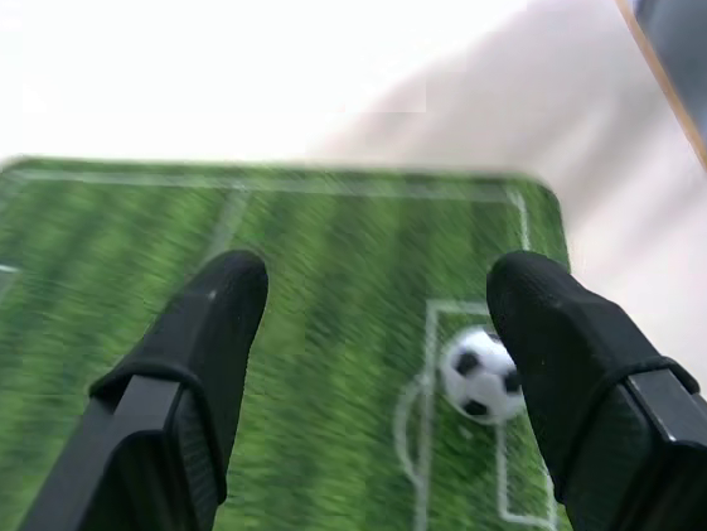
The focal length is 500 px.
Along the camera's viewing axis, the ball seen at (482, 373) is 14.0 cm out.
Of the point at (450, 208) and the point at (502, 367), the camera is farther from the point at (450, 208).
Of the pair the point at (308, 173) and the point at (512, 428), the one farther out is the point at (308, 173).
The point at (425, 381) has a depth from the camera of 15.6 cm.
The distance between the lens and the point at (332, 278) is 19.0 cm.
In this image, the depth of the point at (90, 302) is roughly 19.9 cm.
